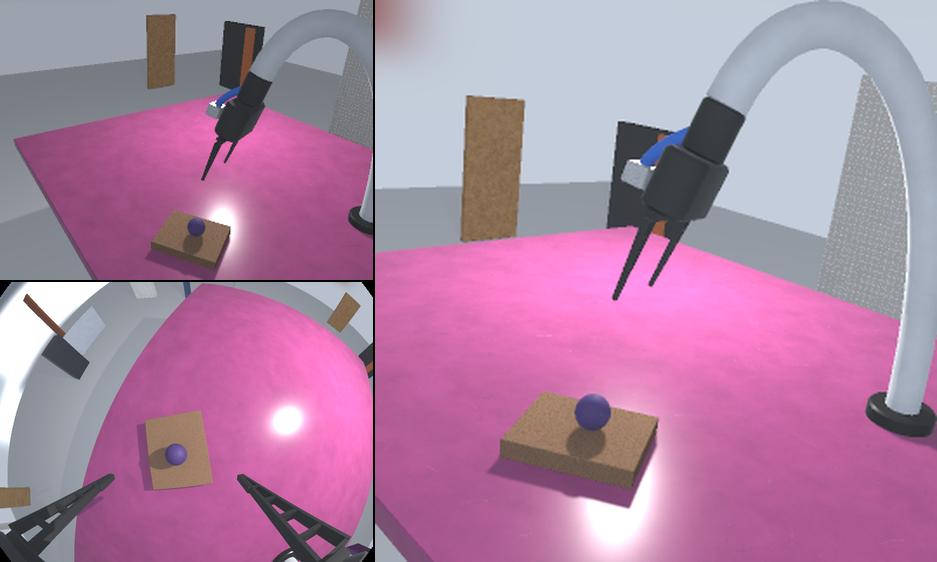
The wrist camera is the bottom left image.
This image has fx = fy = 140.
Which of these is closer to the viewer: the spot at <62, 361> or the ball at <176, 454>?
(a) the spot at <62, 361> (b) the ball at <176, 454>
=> (b) the ball at <176, 454>
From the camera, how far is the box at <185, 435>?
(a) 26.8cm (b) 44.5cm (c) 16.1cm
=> (a) 26.8cm
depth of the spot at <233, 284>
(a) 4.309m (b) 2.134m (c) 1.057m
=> (c) 1.057m
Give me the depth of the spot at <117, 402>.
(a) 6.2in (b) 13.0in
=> (b) 13.0in
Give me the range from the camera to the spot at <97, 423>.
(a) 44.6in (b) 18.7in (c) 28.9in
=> (a) 44.6in
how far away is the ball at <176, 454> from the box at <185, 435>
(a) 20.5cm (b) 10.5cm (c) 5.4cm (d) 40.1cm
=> (c) 5.4cm
